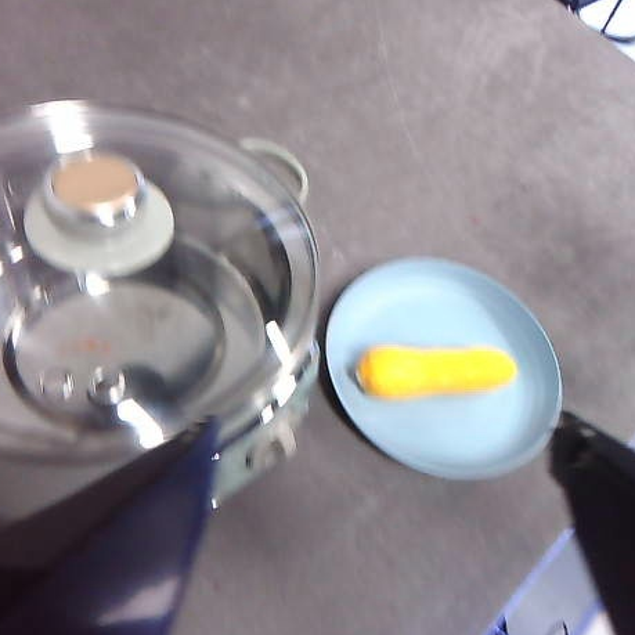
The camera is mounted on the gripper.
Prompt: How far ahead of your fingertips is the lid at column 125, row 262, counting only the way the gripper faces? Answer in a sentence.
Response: The axial distance from the jaws to the lid at column 125, row 262 is 19.1 cm.

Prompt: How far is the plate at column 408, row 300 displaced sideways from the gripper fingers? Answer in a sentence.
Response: The off-center distance of the plate from the gripper centerline is 2.0 cm to the right.

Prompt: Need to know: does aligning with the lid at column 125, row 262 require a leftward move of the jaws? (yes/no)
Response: Yes

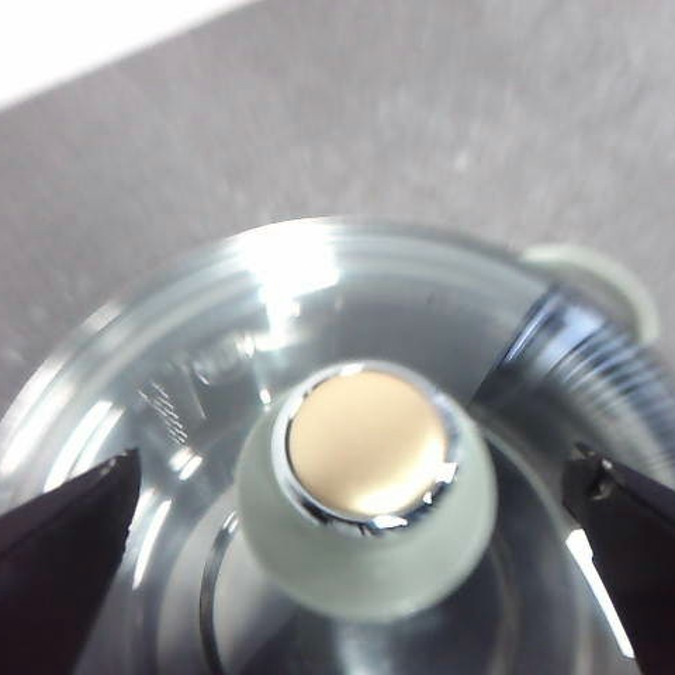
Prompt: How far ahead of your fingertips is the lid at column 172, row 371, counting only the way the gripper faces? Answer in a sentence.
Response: The axial distance from the jaws to the lid at column 172, row 371 is 10.6 cm.

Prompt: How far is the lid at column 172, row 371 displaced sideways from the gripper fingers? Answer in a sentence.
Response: The off-center distance of the lid at column 172, row 371 from the gripper centerline is 6.9 cm to the left.

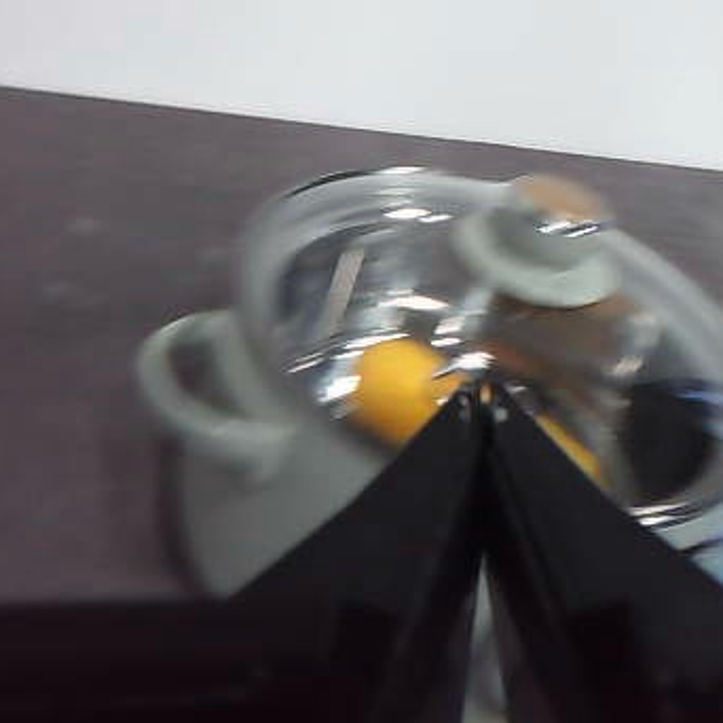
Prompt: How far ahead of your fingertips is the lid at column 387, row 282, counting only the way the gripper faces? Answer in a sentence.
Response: The axial distance from the jaws to the lid at column 387, row 282 is 31.4 cm.

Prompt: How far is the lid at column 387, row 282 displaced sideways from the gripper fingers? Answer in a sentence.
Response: The off-center distance of the lid at column 387, row 282 from the gripper centerline is 4.5 cm to the left.

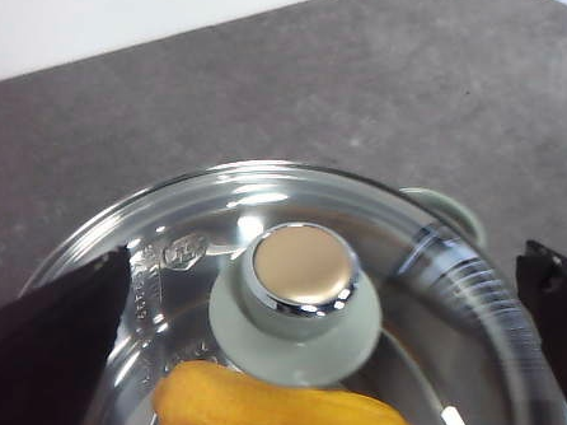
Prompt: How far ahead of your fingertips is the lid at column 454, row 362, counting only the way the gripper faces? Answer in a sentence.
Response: The axial distance from the jaws to the lid at column 454, row 362 is 14.9 cm.

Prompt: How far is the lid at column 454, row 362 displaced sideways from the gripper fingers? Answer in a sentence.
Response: The off-center distance of the lid at column 454, row 362 from the gripper centerline is 7.2 cm to the right.

